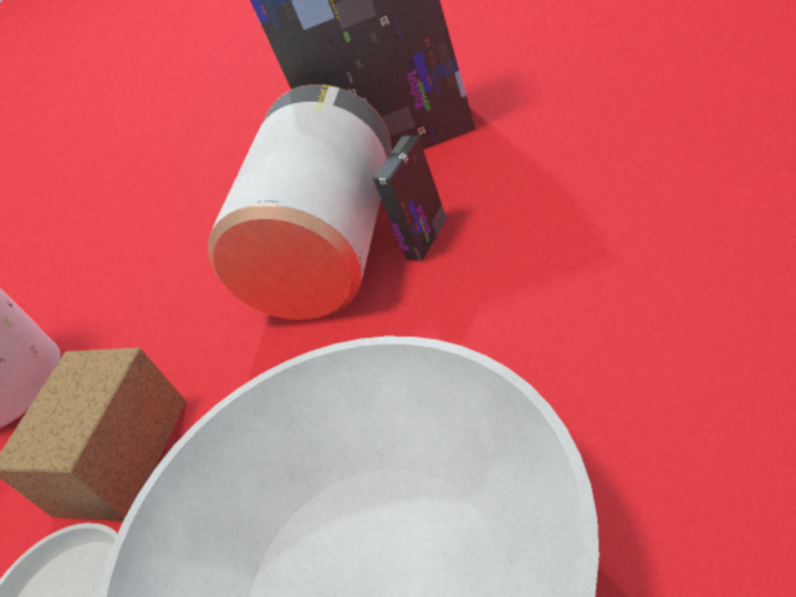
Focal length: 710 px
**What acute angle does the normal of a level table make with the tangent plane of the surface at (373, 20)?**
0 degrees

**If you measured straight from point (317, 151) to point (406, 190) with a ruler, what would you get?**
4.6 cm

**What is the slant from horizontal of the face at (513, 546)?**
39 degrees

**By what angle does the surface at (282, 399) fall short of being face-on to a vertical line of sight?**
58 degrees

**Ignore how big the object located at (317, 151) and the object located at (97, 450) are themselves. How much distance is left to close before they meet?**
4.9 cm

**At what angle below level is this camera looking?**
42 degrees

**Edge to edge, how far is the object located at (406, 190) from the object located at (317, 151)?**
0.8 cm

